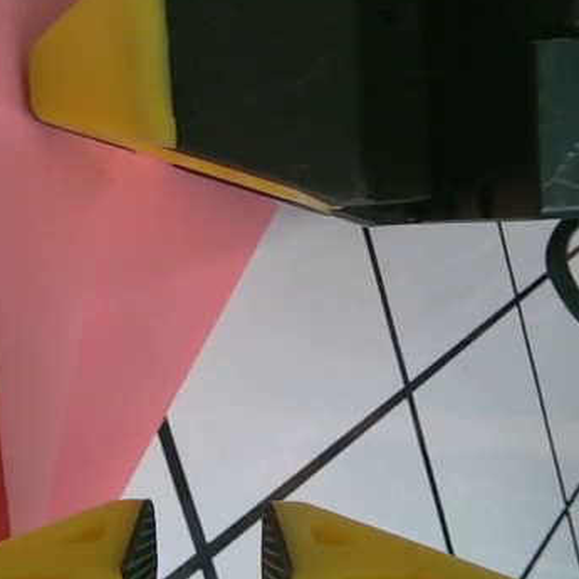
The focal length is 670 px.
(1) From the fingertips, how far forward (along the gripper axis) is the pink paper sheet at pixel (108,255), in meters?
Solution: 0.066m.
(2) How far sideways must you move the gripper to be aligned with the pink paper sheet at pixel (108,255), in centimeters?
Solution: 2.2cm left, roughly.
